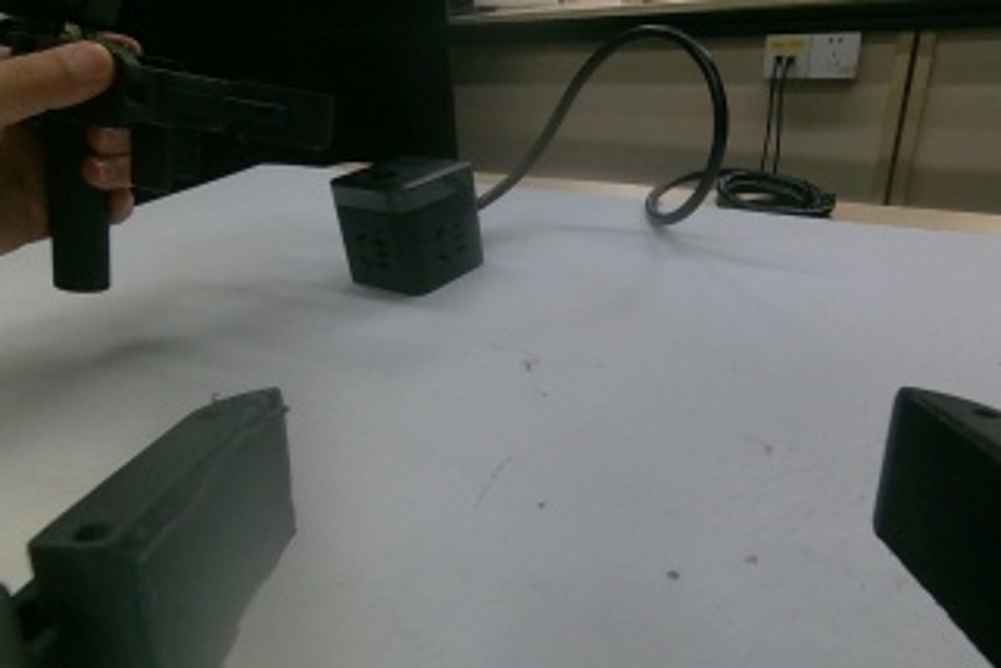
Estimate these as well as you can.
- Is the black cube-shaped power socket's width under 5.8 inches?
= Yep
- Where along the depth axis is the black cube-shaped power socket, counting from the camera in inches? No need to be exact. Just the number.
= 13
